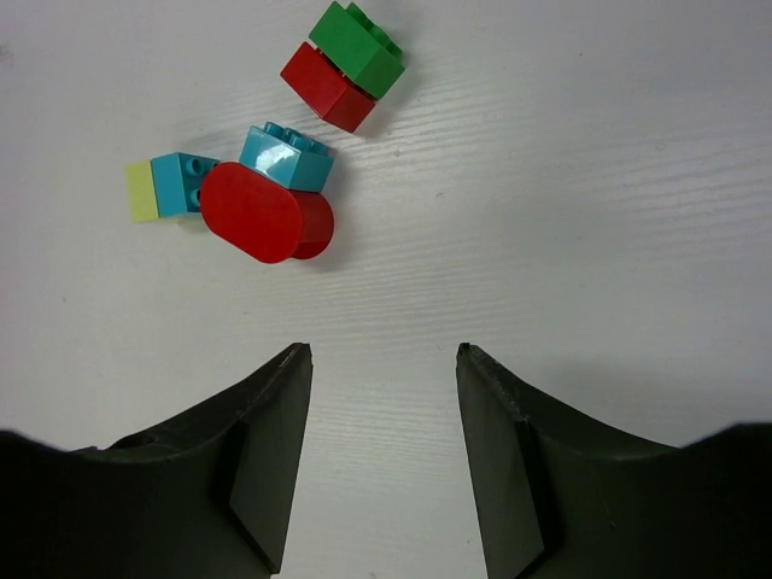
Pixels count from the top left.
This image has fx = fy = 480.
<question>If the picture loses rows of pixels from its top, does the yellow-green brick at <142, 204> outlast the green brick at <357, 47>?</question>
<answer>Yes</answer>
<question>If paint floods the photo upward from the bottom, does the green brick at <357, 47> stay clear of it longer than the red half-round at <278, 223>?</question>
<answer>Yes</answer>
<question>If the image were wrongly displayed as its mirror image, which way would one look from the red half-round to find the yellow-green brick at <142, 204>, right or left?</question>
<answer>Right</answer>
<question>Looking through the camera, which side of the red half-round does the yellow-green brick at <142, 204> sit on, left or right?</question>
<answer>Left</answer>
